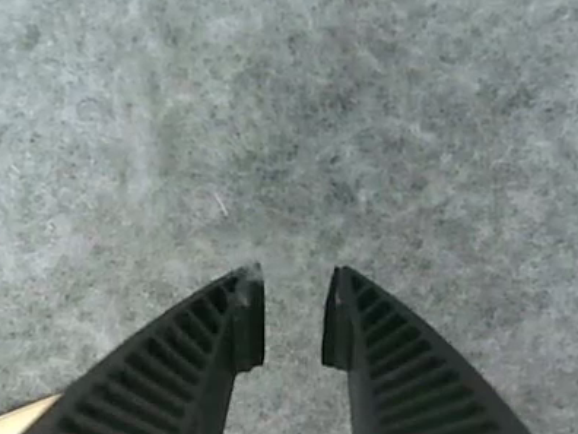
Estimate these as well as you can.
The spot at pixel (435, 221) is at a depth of 14.0 centimeters.
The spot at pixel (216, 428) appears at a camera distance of 10.7 centimeters.
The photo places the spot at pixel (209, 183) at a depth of 14.5 centimeters.
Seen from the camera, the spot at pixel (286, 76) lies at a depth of 14.0 centimeters.
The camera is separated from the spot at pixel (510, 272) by 14.0 centimeters.
